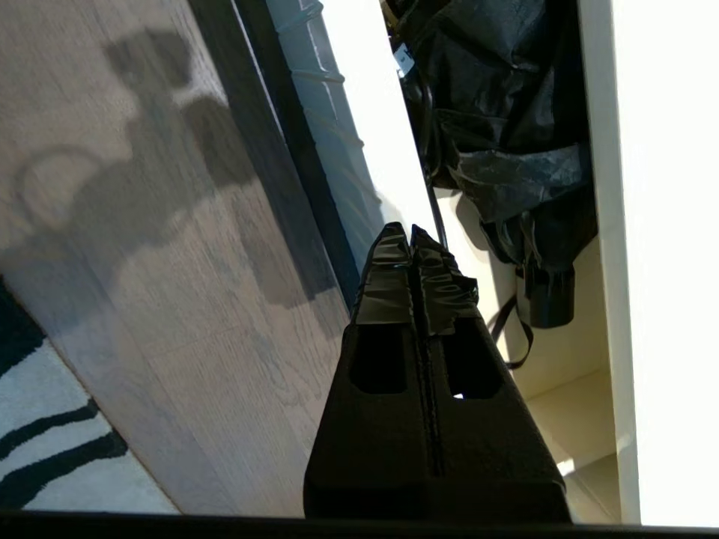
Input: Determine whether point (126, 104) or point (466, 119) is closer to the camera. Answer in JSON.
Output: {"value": "point (466, 119)"}
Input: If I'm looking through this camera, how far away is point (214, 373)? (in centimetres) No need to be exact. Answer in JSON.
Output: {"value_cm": 65}
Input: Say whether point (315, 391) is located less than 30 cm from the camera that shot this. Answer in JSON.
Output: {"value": false}
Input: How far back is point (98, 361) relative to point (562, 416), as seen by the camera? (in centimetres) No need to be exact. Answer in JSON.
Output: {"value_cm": 22}
